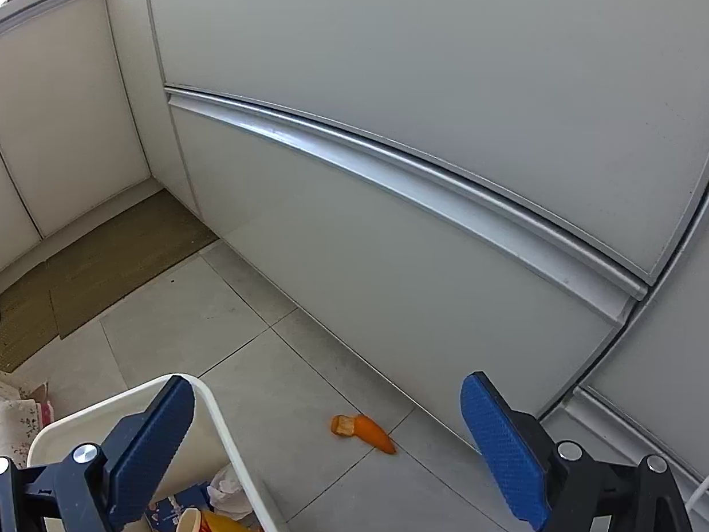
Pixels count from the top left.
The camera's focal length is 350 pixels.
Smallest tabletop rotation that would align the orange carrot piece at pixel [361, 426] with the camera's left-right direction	22 deg
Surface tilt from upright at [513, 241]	21 deg
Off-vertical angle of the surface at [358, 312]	1 deg
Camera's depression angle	44 deg
